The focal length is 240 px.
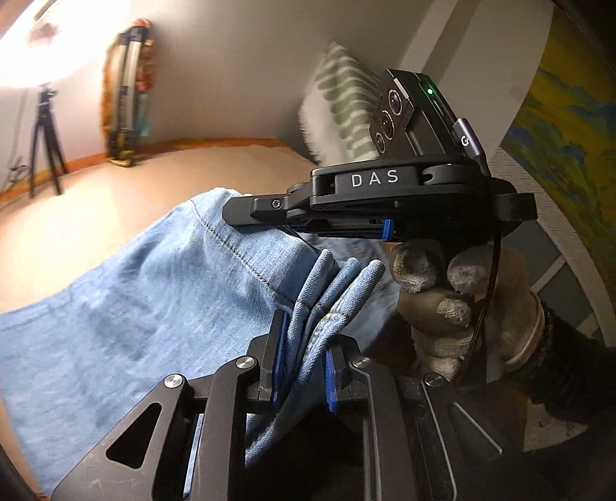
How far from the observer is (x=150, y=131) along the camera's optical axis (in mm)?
441

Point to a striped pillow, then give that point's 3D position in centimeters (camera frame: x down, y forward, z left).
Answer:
(339, 112), at (-44.1, 62.6, -11.0)

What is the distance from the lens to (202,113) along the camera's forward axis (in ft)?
1.686

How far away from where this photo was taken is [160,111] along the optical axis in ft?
1.394

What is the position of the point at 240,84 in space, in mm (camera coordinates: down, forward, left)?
(-479, 518, 175)

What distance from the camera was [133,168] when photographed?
1.116 feet

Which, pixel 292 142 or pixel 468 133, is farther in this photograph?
pixel 292 142

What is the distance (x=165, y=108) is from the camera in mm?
428

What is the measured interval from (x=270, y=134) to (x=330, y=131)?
0.210 metres

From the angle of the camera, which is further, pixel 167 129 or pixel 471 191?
pixel 167 129

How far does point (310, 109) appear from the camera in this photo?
65.8cm

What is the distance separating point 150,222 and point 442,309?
1.110ft

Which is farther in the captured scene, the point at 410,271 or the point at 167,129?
the point at 167,129

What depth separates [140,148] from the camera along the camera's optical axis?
0.401 m

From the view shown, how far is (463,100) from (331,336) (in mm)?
1594

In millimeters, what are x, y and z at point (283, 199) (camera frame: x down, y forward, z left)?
(-29, 118, 10)

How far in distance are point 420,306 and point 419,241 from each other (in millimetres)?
32

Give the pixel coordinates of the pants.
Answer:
[127,293]

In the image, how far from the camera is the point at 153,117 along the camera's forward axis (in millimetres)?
420
